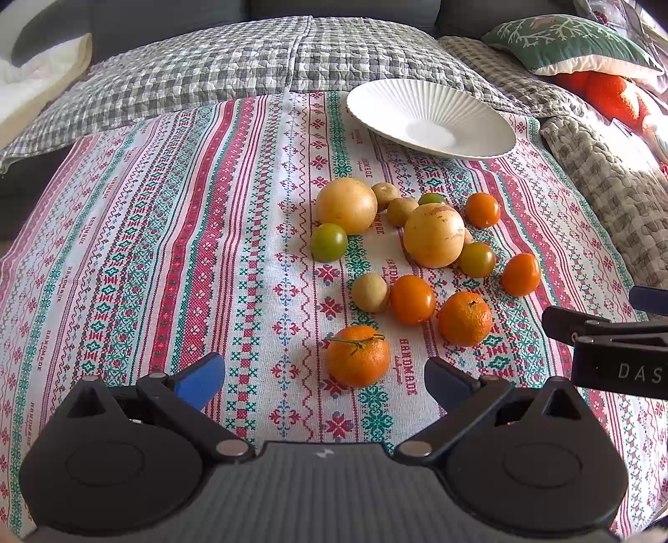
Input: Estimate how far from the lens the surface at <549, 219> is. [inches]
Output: Close to 10.7 inches.
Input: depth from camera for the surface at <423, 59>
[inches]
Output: It's 15.3 inches away.
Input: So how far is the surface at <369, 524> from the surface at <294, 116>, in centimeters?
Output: The distance is about 41.2 centimeters.
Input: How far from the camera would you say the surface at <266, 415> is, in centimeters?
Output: 17.1 centimeters or so.
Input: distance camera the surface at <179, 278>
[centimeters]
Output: Somewhere near 22.9 centimeters.
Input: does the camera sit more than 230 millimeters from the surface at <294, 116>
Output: Yes.
